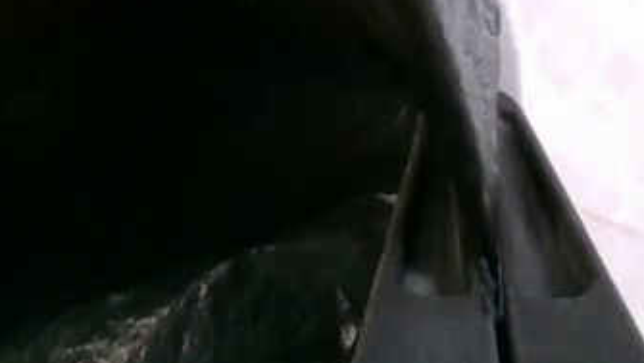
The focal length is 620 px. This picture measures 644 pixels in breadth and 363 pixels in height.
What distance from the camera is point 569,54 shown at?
378 millimetres

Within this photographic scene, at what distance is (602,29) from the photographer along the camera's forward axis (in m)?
0.37

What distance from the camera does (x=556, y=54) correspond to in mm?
379

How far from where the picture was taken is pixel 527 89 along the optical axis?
0.38 meters

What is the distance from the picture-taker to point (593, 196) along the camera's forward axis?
0.37m

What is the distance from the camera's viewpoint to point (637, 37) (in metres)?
0.37
